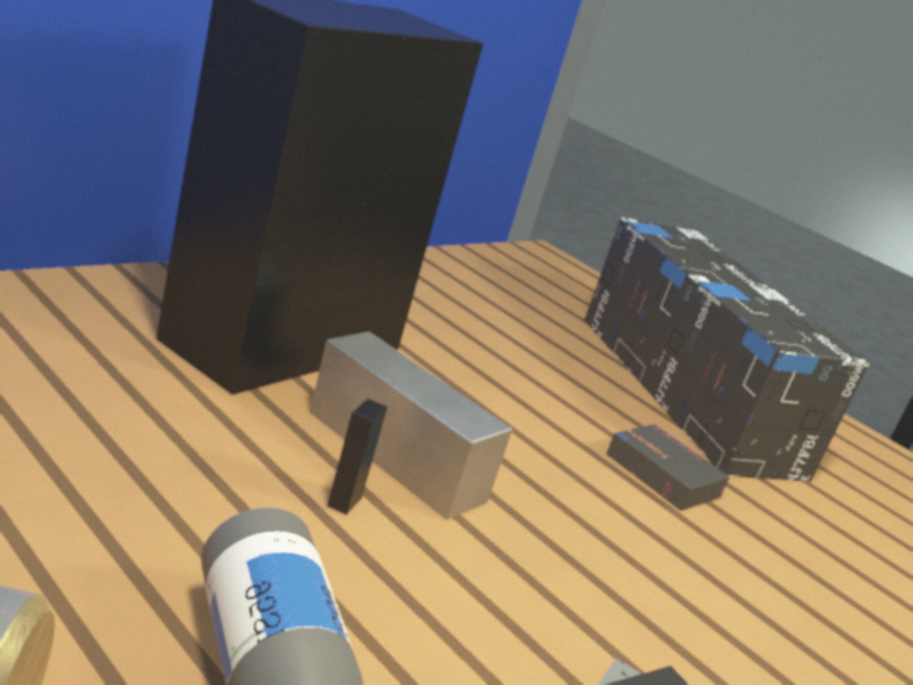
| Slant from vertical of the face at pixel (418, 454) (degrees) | 0° |
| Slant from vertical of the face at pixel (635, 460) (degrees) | 1° |
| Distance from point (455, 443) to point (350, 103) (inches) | 7.0 inches |
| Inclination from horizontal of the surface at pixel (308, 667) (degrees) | 23° |
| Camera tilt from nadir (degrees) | 66° |
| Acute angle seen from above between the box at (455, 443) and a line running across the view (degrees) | 42° |
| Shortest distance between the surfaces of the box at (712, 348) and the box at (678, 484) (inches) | 1.0 inches |
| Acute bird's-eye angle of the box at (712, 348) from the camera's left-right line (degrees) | 72° |
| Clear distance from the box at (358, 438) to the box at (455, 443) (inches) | 1.1 inches |
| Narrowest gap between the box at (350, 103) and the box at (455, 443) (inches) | 1.2 inches |
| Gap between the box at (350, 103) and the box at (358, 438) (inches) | 3.6 inches |
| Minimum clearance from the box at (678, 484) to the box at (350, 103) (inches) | 5.8 inches |
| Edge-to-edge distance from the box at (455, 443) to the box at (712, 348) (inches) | 6.9 inches |
